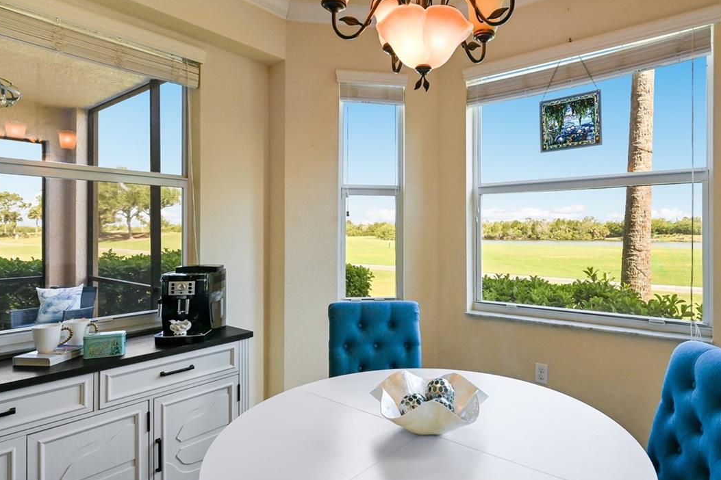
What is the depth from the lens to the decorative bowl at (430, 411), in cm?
127.0
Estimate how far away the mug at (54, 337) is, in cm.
181.0
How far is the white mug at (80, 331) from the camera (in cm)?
190.5
